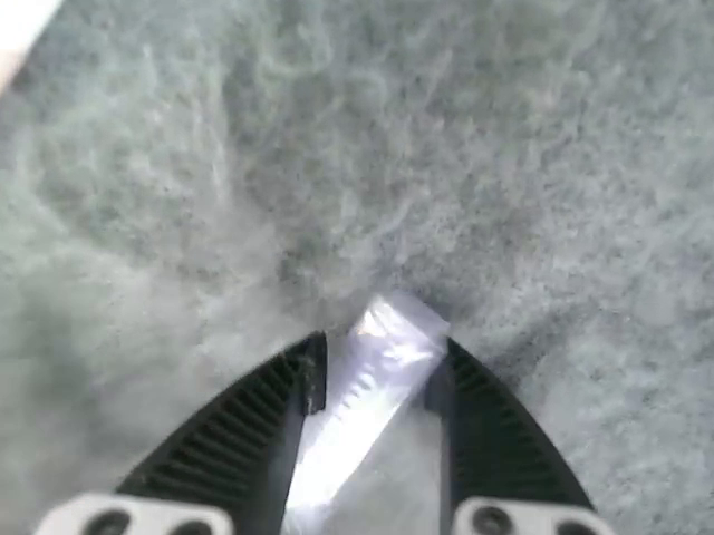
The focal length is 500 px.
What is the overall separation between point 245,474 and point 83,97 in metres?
0.071

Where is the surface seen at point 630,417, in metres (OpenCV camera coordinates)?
(0.074, 0.042, 0.143)

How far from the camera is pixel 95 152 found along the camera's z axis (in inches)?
3.62

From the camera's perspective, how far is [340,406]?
122 millimetres

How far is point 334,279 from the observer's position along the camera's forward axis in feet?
0.361

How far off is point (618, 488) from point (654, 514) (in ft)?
0.079

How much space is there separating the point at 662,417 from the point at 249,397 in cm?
11.7

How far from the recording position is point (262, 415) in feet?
0.329

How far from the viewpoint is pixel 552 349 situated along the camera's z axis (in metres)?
0.127

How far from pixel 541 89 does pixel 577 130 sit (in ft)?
0.038

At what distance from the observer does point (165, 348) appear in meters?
0.115

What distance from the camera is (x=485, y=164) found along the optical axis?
100mm

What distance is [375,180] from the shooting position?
100 millimetres

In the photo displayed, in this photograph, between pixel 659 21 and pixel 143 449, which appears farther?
pixel 143 449

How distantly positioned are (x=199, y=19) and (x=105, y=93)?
2.1 cm

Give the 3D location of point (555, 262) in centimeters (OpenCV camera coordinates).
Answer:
(4.2, -0.1, 11.3)

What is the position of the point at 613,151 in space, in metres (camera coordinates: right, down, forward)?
(0.049, -0.023, 0.101)

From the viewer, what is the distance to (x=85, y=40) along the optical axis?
0.083 m

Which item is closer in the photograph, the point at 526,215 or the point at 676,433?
the point at 526,215

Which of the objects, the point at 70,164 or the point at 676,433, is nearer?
the point at 70,164

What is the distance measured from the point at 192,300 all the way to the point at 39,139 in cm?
4.1
